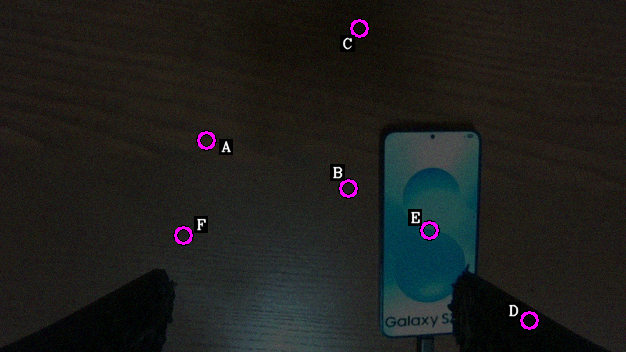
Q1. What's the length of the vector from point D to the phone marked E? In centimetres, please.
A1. 17.4 centimetres.

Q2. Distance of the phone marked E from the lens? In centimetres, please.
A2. 23.4 centimetres.

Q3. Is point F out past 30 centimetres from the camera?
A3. No.

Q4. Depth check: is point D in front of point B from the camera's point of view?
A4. Yes.

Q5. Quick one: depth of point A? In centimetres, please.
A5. 22.1 centimetres.

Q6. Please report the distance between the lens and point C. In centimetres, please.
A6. 22.4 centimetres.

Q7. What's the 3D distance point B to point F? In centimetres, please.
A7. 12.3 centimetres.

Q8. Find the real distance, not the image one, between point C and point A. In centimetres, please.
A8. 13.3 centimetres.

